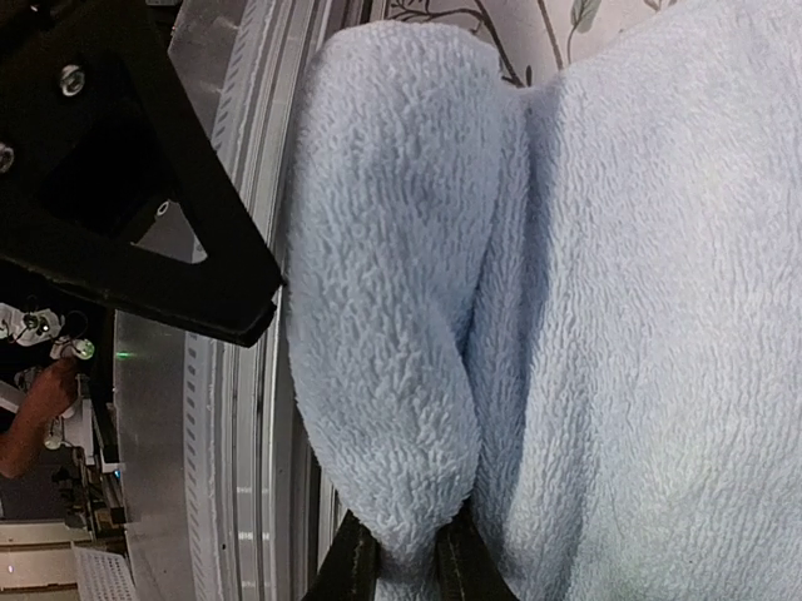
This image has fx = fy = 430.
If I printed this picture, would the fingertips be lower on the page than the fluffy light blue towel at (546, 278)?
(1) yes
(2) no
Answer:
1
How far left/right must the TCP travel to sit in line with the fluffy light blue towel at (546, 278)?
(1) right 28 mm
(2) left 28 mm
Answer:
1
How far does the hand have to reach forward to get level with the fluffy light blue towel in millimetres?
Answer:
14 mm
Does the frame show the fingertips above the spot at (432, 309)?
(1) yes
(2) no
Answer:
2
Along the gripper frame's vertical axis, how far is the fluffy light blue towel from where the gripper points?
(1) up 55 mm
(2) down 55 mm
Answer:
1
